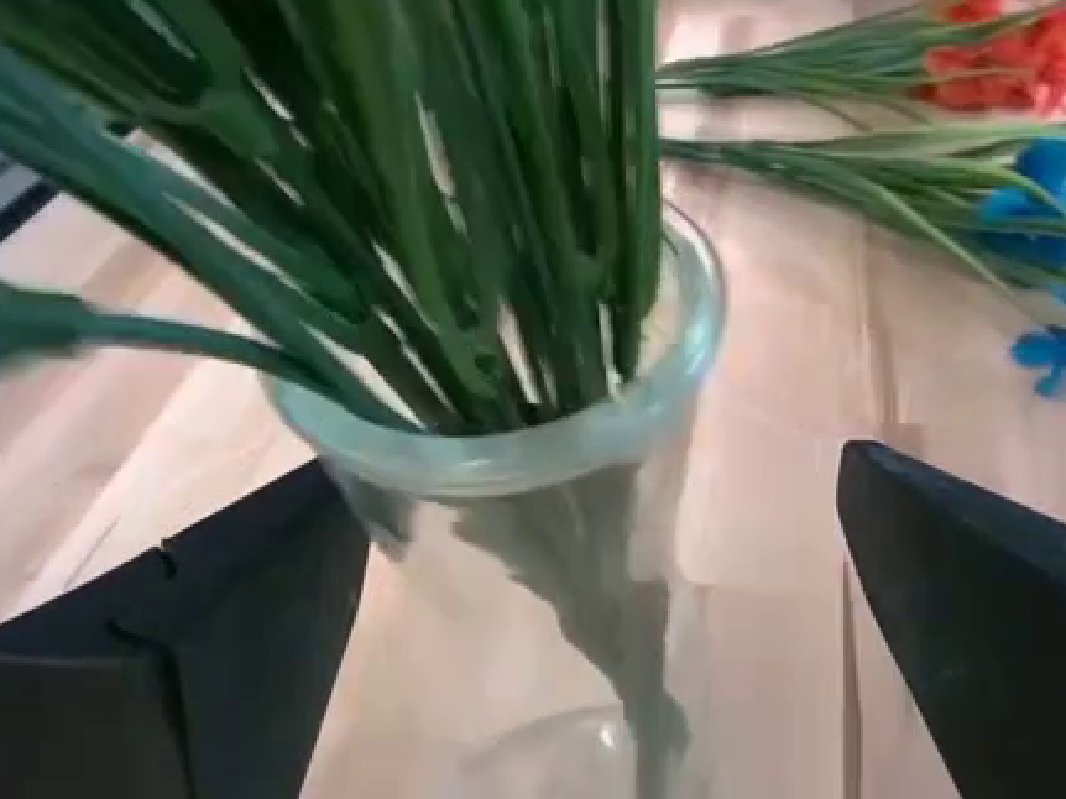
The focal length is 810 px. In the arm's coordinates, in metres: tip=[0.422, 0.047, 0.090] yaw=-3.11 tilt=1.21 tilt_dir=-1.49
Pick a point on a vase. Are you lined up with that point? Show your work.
Vase: at (520, 518)
Going straight down, the gripper lands at: (629, 483)
Offset right in the image ≈ -0.012 m
Offset up in the image ≈ -0.015 m
Image right, in the arm's axes = (cos(yaw), sin(yaw)) = (cos(-3.11), sin(-3.11)) = (-1.000, -0.032)
Image up, in the arm's axes = (-sin(yaw), cos(yaw)) = (0.032, -1.000)
Move = offset right × image right + offset up × image up = -0.012 × (-1.000, -0.032) + (-0.015) × (0.032, -1.000) = (0.012, 0.015) m
Target = tip + move = (0.422, 0.047) + (0.012, 0.015) = (0.434, 0.062) m
Length of the move = √(0.012² + 0.015²) = 0.019 m
Lined up (within 0.02 m)? 0.019 < 0.02, so yes
